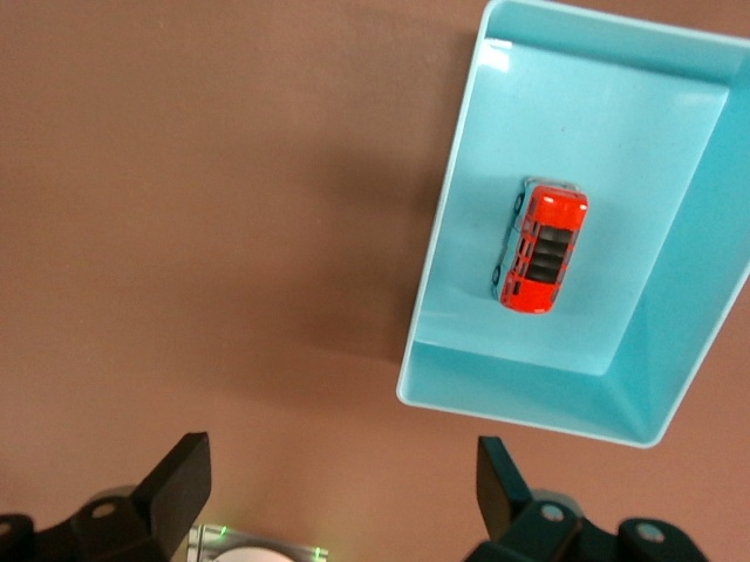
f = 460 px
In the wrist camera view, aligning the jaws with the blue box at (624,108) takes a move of 22.8 cm right and 18.4 cm up.
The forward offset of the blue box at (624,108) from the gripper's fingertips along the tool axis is 24.9 cm.
